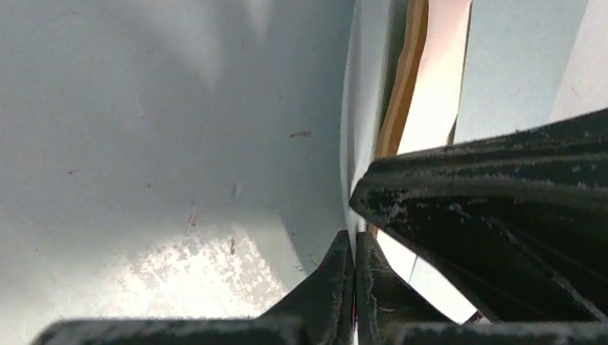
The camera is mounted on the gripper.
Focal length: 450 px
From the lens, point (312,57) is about eleven centimetres away.
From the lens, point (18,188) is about nine centimetres away.
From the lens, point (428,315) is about eight centimetres away.
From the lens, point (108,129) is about nine centimetres away.
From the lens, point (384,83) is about thirteen centimetres away.
